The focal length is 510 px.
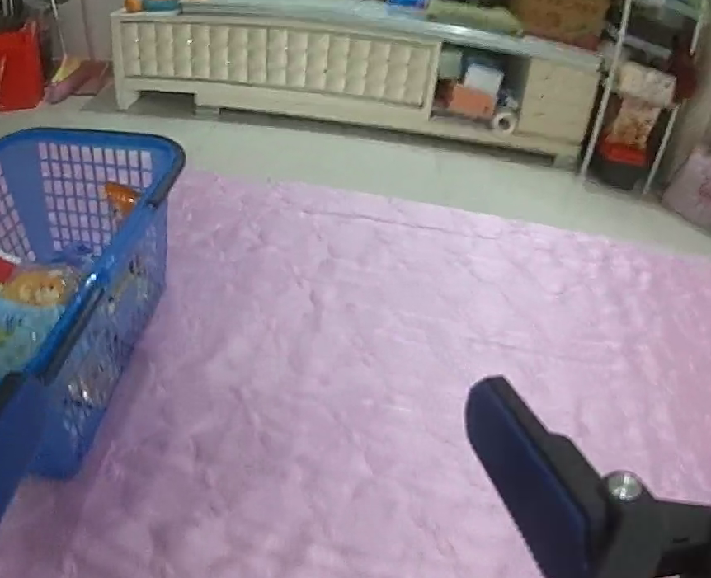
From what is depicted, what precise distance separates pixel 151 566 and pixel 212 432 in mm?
102

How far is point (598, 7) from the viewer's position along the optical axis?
1.28 metres

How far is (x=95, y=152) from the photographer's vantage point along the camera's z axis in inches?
13.35

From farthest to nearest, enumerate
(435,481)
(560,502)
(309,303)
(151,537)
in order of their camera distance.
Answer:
(309,303), (435,481), (151,537), (560,502)

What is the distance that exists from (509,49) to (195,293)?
1327mm

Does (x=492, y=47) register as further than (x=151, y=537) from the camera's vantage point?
Yes

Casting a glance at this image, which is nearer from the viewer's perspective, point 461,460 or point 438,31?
point 461,460

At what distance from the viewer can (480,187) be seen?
55.88 inches

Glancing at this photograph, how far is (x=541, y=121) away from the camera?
1.51 m

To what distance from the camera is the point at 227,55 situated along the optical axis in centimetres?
141.8

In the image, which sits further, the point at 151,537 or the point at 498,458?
the point at 151,537

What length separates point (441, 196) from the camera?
135.6 centimetres

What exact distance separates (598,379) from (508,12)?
1.40m

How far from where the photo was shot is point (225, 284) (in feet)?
1.37

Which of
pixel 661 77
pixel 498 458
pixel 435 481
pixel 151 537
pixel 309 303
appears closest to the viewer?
pixel 498 458

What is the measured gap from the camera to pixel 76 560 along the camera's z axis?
0.22 m

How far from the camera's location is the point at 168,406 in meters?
0.32

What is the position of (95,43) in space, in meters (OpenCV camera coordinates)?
(-1.023, -0.989, 1.650)

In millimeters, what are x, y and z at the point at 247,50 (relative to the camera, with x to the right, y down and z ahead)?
(-317, -736, 1404)

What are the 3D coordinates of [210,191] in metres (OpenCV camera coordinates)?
(-0.155, -0.104, 0.518)

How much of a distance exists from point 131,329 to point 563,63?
150.9cm

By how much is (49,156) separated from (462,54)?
4.536 ft

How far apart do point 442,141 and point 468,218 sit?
1.13m
